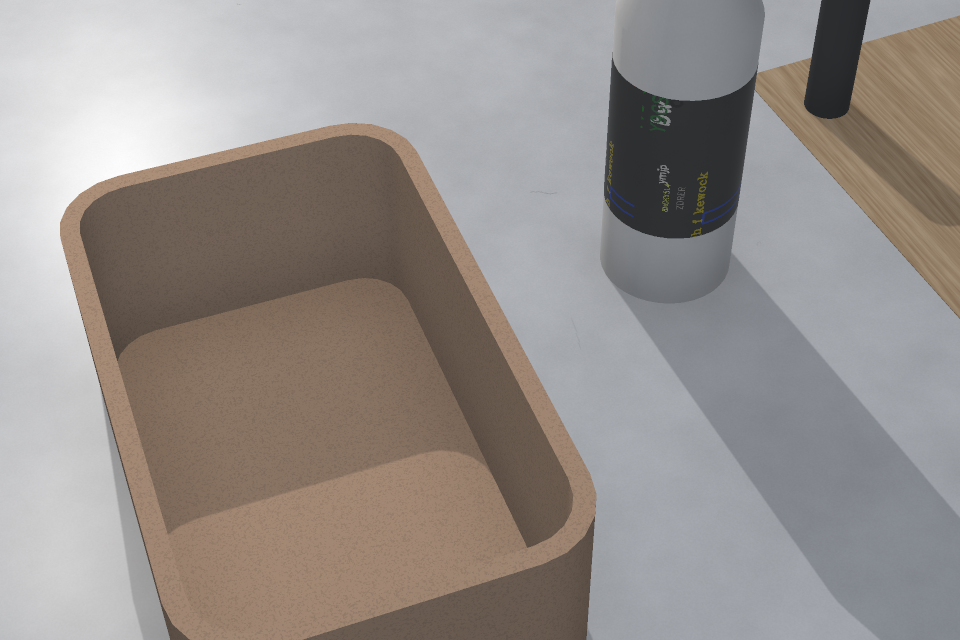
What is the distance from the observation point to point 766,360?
697 mm

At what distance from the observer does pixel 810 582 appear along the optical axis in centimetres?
61.6

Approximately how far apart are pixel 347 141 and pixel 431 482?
5.81 inches

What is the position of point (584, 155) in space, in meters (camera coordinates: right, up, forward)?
(0.052, 0.082, 0.795)

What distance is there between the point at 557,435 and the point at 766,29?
0.391 metres

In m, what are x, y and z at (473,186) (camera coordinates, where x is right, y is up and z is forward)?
(-0.003, 0.065, 0.779)

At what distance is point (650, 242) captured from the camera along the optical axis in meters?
0.698

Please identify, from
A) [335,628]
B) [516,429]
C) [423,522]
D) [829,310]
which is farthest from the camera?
[829,310]

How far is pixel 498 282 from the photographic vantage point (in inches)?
28.85

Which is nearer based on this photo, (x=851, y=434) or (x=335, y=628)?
(x=335, y=628)

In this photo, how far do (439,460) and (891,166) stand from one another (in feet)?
0.942

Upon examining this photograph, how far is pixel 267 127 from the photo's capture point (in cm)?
81.2

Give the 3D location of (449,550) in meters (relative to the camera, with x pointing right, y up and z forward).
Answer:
(-0.012, -0.090, 0.625)

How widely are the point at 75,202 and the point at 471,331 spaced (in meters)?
0.169

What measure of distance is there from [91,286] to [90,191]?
0.182 ft

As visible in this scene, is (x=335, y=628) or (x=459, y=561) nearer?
(x=335, y=628)

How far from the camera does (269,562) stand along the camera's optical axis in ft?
2.039

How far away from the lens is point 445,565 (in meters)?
0.620

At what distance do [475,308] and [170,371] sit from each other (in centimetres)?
16.1

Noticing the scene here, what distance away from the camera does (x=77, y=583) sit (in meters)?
0.619

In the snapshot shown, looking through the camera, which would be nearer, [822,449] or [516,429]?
[516,429]

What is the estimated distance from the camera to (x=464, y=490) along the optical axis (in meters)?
0.645

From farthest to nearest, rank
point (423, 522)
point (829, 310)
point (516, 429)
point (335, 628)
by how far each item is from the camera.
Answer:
point (829, 310) > point (423, 522) > point (516, 429) > point (335, 628)
